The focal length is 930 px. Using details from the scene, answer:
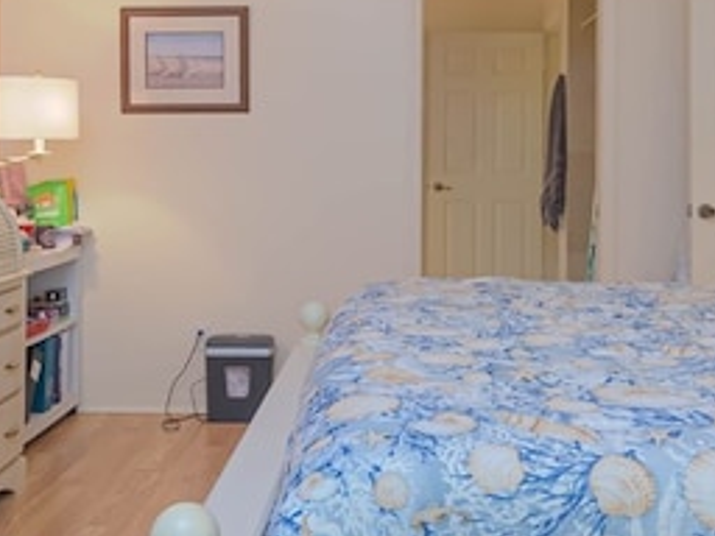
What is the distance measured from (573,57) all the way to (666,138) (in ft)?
3.84

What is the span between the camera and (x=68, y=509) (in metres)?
3.21

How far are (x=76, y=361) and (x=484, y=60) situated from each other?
3.25m

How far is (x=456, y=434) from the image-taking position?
1280 mm

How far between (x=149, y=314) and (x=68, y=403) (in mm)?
490

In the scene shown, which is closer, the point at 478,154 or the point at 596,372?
the point at 596,372

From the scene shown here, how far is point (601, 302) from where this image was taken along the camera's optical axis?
2.33 m

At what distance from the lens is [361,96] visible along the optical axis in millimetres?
4039

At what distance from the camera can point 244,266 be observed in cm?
420

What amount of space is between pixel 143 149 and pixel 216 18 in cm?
67

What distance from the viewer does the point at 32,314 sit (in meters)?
3.92

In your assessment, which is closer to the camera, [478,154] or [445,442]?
[445,442]

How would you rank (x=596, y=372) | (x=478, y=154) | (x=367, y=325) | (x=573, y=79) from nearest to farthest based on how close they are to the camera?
1. (x=596, y=372)
2. (x=367, y=325)
3. (x=573, y=79)
4. (x=478, y=154)

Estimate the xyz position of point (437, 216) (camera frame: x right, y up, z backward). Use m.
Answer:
(0.55, 0.36, -6.21)

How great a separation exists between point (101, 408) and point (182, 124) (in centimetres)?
130

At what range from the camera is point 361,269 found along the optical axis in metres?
4.16

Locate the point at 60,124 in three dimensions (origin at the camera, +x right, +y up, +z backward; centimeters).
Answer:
(-120, 60, -386)

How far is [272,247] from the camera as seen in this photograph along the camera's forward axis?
418 cm

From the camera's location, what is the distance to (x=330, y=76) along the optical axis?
13.3ft

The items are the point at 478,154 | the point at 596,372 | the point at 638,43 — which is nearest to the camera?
the point at 596,372

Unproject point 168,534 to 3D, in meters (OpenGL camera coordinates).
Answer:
(-0.23, -0.33, -1.25)

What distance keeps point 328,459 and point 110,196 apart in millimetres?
3184

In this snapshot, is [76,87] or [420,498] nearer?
[420,498]
